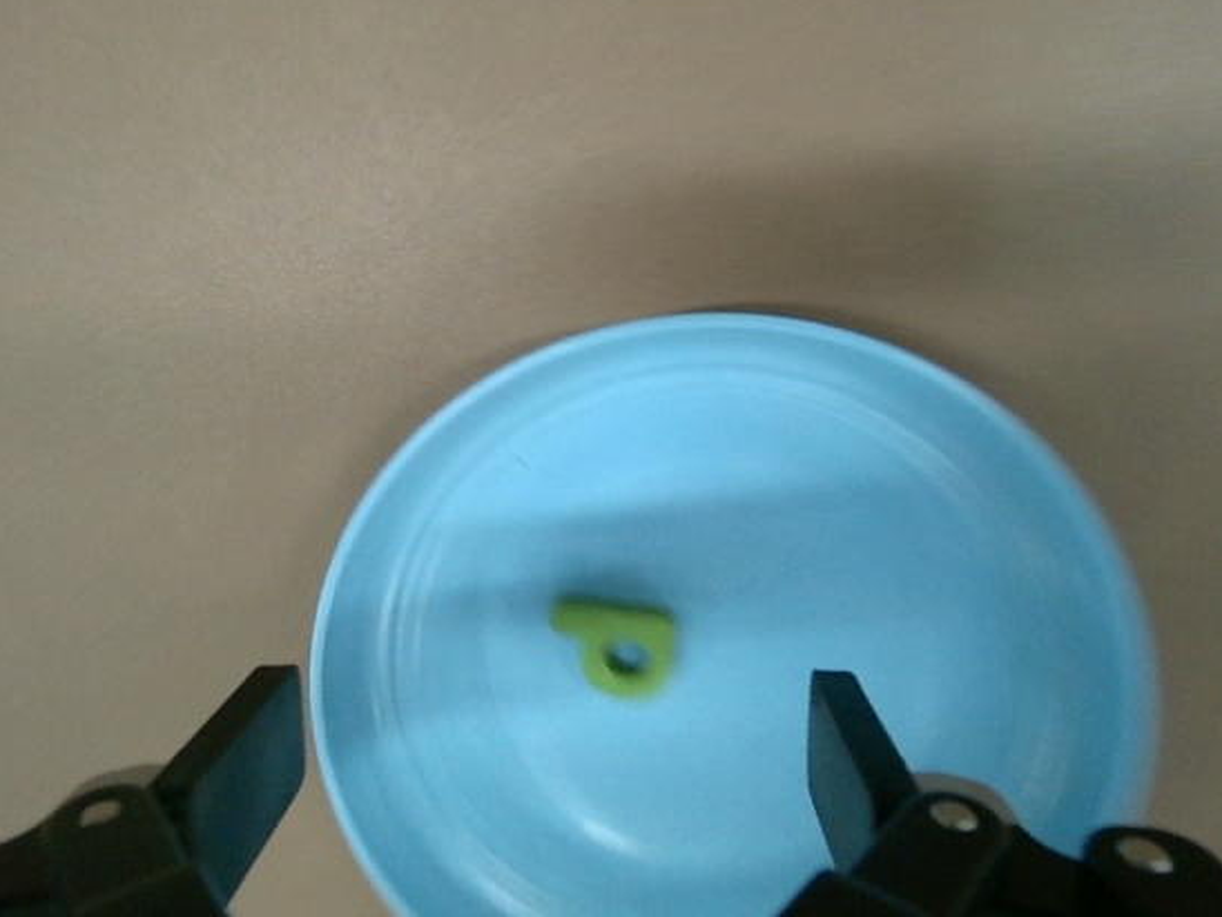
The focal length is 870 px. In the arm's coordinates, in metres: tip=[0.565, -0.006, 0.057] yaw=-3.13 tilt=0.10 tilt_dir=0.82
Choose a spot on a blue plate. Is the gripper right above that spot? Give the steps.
Blue plate: at (788, 483)
Spot straight below the gripper: (583, 604)
Gap right in the image ≈ 0.050 m
Gap up in the image ≈ 0.029 m
Image right, in the arm's axes = (cos(yaw), sin(yaw)) = (cos(-3.13), sin(-3.13)) = (-1.000, -0.012)
Image up, in the arm's axes = (-sin(yaw), cos(yaw)) = (0.012, -1.000)
Move = gap right * image right + gap up * image up = 0.050 * (-1.000, -0.012) + 0.029 * (0.012, -1.000) = (-0.050, -0.030) m
Target = tip + move = (0.565, -0.006) + (-0.050, -0.030) = (0.515, -0.036) m
Distance to move = sqrt((-0.050)^2 + (-0.030)^2) = 0.058 m
Lined up (within 0.02 m)? 0.058 >= 0.02, so no
